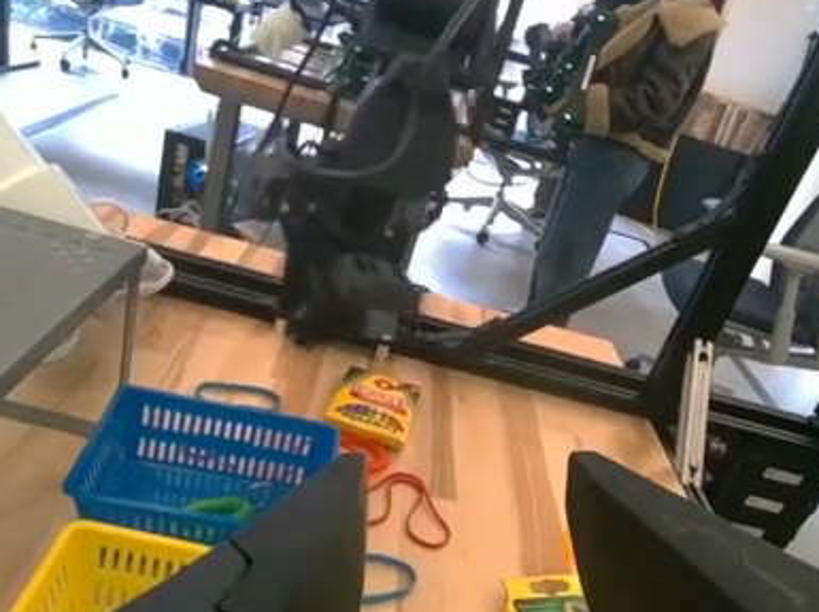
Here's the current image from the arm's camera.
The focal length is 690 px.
Q: To slide the yellow basket near (107, 564) toward the centre of the photo, which side of it should I push, left or right?
A: left
Q: Would taping a card over the left half of the image leave the yellow basket near (107, 564) mostly uncovered?
A: no
